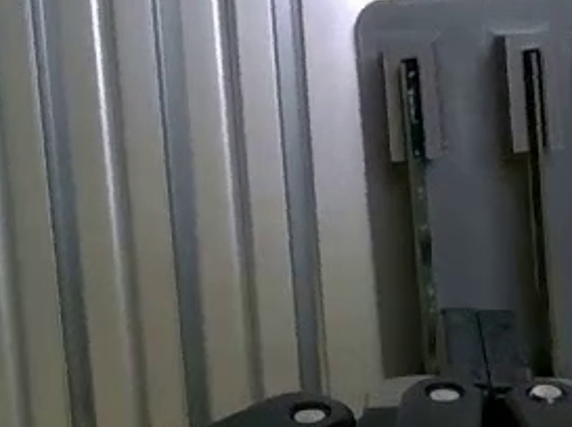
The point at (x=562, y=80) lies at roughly 25.1 centimetres from the camera.
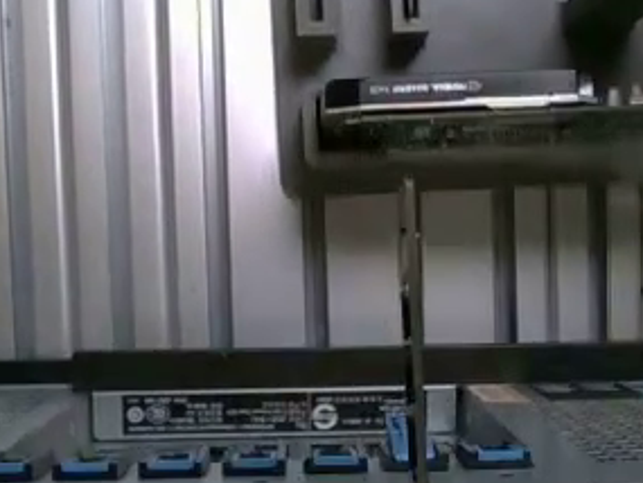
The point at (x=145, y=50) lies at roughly 36.5 centimetres from the camera.
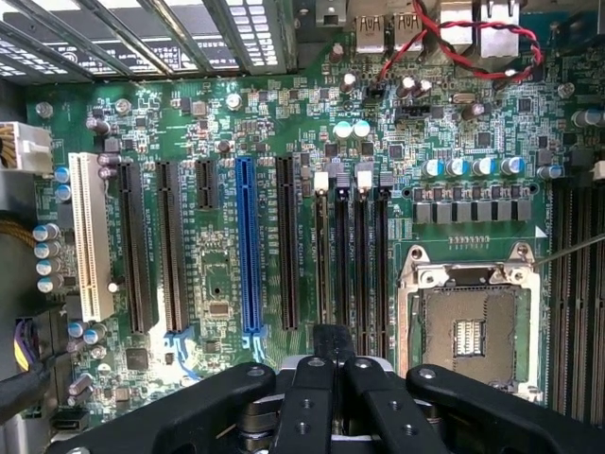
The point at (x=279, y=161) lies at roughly 19.0 centimetres from the camera.
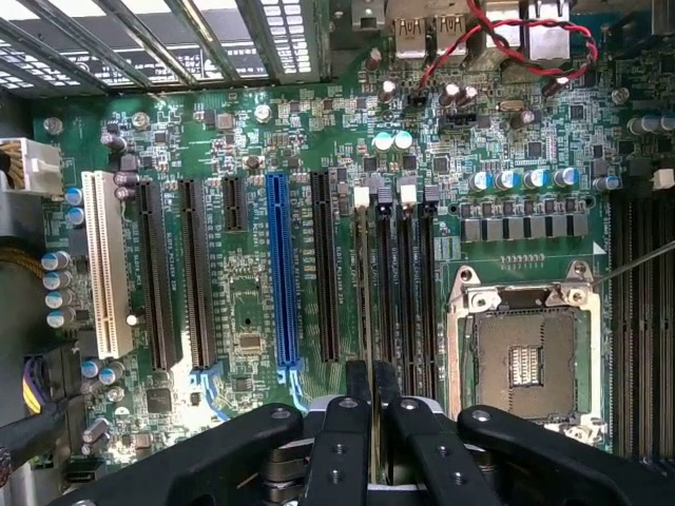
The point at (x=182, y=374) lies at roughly 20.7 centimetres from the camera.
